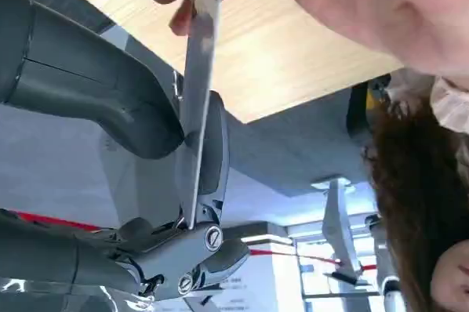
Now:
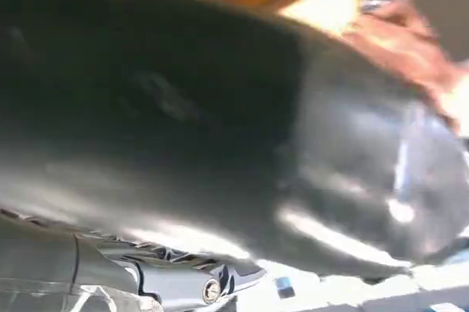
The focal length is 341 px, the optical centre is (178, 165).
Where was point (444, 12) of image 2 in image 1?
out of view
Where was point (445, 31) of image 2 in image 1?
out of view
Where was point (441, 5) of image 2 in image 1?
out of view
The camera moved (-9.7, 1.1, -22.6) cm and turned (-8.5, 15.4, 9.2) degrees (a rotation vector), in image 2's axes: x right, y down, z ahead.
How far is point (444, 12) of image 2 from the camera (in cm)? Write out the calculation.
In image 1: out of view, so can't triangulate
Depth ≈ 35.7 cm
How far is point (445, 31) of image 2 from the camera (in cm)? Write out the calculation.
In image 1: out of view, so can't triangulate
Depth ≈ 35.5 cm
